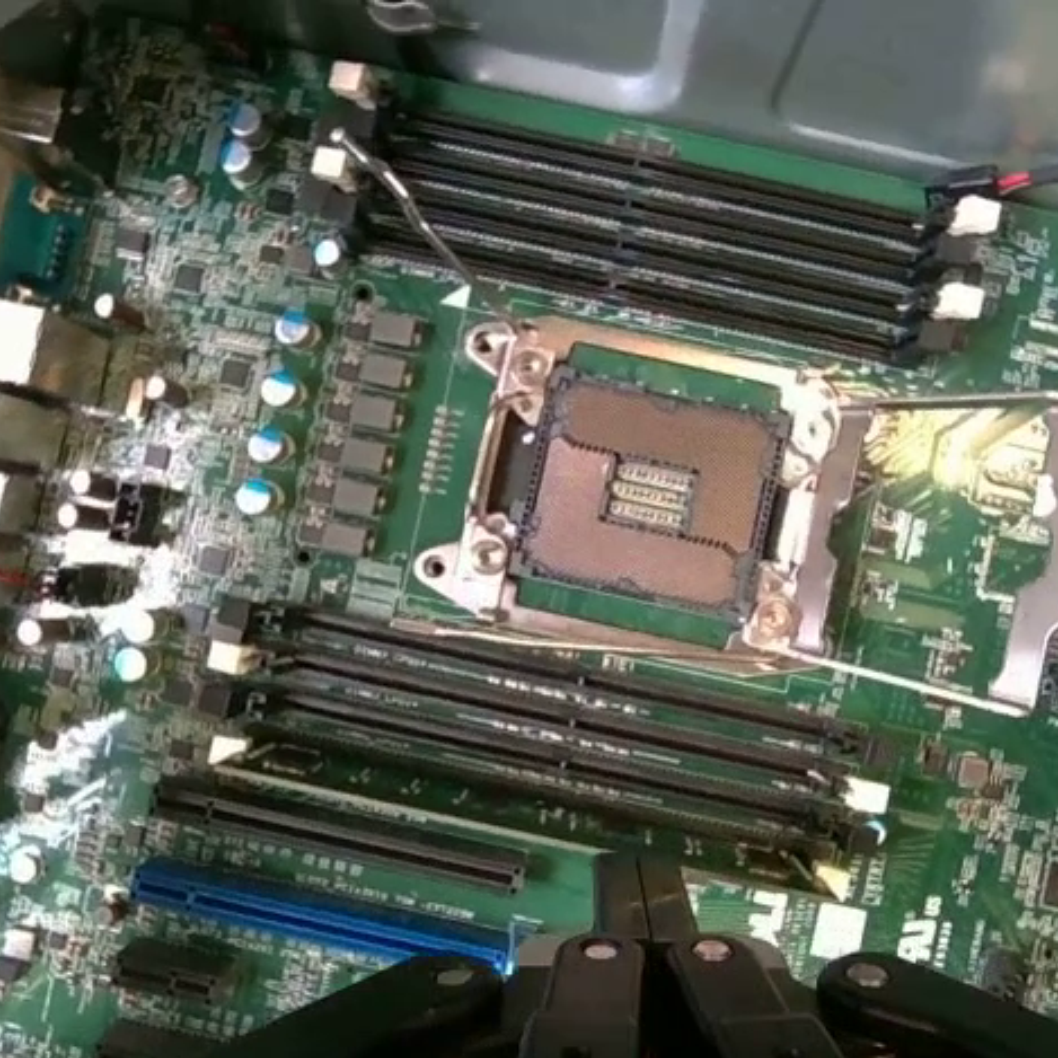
[INFO] width (the CPU socket): 5.9 cm
[INFO] the motherboard camera range: 21.8 cm
[INFO] the CPU socket depth estimate: 22.1 cm
